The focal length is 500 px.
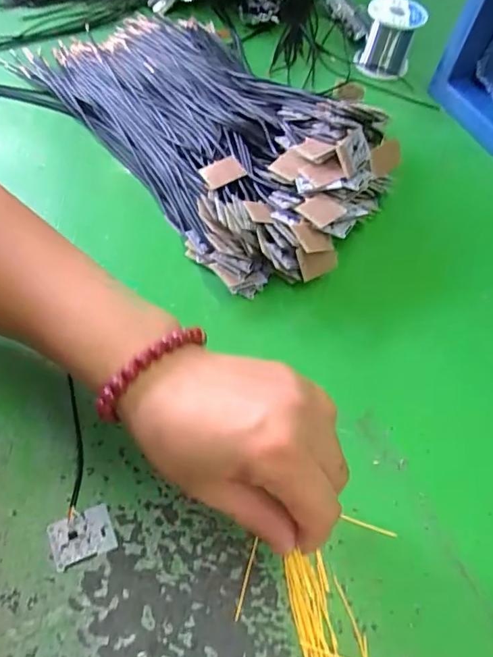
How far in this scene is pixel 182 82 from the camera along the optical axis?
497 millimetres

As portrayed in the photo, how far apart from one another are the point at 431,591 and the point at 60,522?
206mm

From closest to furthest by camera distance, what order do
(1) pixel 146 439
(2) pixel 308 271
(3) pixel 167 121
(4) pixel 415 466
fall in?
(1) pixel 146 439
(4) pixel 415 466
(2) pixel 308 271
(3) pixel 167 121

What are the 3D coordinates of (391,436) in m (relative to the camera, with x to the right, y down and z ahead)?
(0.093, 0.070, 0.326)

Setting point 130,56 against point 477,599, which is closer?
point 477,599

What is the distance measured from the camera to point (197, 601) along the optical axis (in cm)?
26.0

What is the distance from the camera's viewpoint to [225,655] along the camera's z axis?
24.8 centimetres

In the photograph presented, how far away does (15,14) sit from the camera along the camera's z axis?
58.2cm

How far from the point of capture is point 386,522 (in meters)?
0.29

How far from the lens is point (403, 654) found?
0.26 m

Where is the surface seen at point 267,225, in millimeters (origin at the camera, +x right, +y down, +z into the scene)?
(15, -76, 367)

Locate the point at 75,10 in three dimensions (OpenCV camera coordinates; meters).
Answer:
(-0.203, -0.379, 0.582)

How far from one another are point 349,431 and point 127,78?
413 mm

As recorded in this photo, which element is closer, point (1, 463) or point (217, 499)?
point (217, 499)

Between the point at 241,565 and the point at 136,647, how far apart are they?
64 mm

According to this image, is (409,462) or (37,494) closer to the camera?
(37,494)

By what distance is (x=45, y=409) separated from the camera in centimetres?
30.7

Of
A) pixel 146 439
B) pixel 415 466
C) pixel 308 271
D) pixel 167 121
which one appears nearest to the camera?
pixel 146 439

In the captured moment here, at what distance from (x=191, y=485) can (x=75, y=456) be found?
0.334ft

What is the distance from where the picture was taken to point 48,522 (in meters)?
0.27

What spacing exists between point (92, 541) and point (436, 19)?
0.81 meters

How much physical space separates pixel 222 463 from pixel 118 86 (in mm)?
431

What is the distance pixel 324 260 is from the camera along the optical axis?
36.9 centimetres
